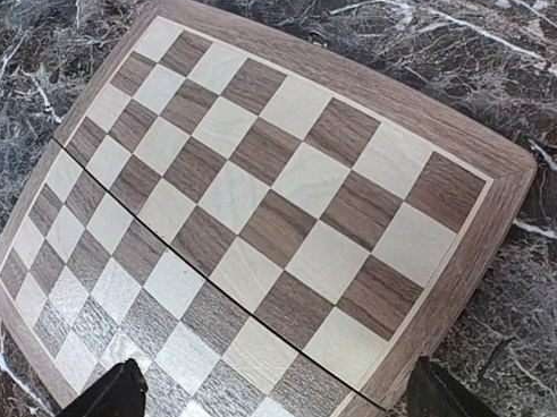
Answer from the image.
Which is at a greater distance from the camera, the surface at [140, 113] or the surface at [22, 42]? surface at [22, 42]
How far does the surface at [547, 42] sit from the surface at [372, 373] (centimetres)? 22.7
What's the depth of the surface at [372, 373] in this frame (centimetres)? 16.7
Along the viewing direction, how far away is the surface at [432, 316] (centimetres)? 16.5
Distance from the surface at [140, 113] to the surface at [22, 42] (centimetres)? 27.4
